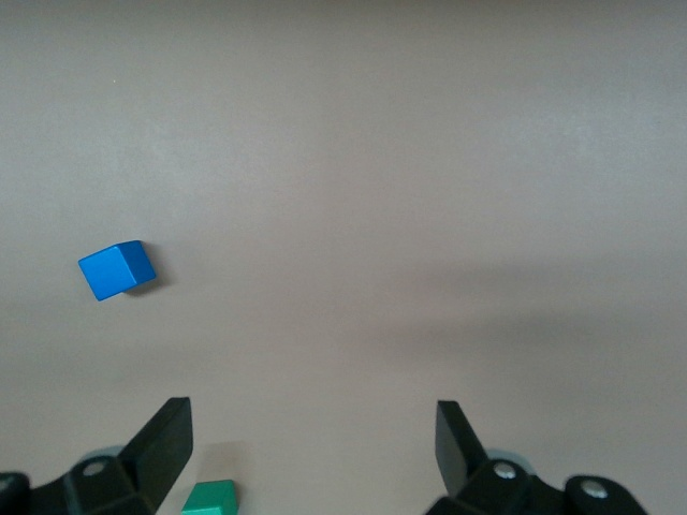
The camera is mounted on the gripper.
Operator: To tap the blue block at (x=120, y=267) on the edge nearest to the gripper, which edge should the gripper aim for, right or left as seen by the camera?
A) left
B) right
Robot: B) right
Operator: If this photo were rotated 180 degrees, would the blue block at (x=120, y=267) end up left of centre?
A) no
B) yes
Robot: A) no
